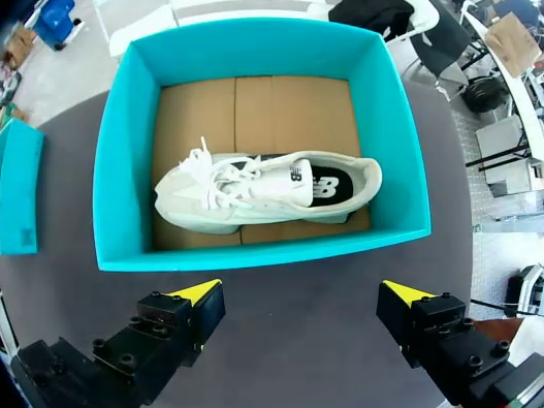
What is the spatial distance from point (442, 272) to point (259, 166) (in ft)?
1.393

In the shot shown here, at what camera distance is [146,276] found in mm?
306

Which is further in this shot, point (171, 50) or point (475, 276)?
point (475, 276)

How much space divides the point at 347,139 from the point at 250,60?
212 millimetres

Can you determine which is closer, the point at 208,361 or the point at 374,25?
the point at 208,361

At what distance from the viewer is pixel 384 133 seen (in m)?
0.269

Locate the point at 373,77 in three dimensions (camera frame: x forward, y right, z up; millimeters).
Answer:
(268, 149, 197)

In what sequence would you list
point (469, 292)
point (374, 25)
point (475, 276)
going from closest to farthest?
point (469, 292) < point (374, 25) < point (475, 276)

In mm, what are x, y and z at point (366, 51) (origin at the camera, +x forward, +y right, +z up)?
(262, 143, 250)

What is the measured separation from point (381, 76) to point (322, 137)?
0.140 metres

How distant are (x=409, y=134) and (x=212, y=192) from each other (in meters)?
0.242

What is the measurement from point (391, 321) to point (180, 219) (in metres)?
0.249

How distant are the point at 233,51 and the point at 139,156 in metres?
0.208

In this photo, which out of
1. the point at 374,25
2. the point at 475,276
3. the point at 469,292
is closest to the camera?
the point at 469,292

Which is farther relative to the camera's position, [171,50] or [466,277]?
[466,277]

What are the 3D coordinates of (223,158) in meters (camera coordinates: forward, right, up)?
(0.250, -0.058, 0.053)

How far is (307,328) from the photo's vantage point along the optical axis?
31.4cm

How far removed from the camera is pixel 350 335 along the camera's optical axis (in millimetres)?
316

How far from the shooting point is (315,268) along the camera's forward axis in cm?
32.4

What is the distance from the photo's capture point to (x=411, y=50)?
4.212 ft

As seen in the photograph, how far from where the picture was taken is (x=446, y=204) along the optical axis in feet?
1.161

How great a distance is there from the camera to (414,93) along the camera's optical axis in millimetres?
375

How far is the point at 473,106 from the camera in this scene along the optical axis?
1233 millimetres
